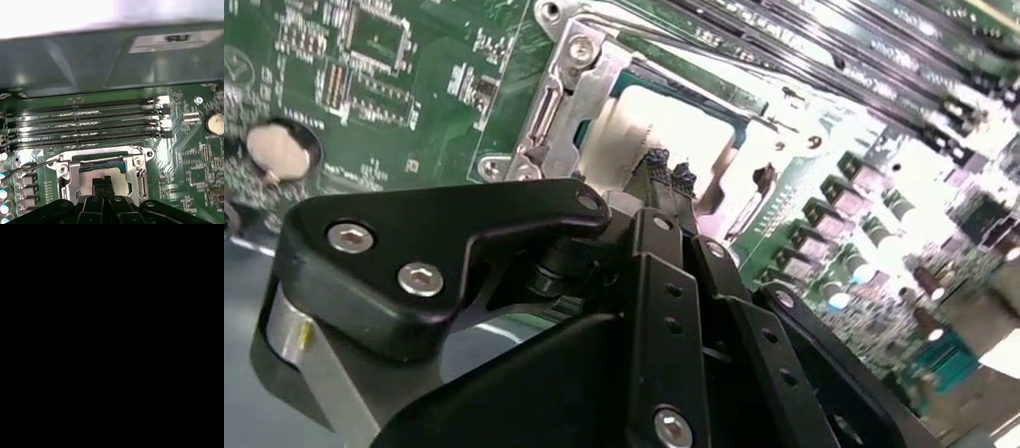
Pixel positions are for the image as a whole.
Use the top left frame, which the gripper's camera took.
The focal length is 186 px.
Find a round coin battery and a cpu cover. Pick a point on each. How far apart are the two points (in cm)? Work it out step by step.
Round coin battery: at (216, 124), depth ≈ 17.1 cm
Cpu cover: at (138, 173), depth ≈ 17.1 cm
Gap across the image ≈ 8.6 cm
Depth gap = 17.1 − 17.1 = 0.0 cm
Straight-line distance = √(gap across the image² + depth gap²) = √(8.6² + 0.0²) = 8.6 cm
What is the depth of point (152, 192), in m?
0.176
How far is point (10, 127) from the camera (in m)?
0.170
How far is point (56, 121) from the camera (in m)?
0.175
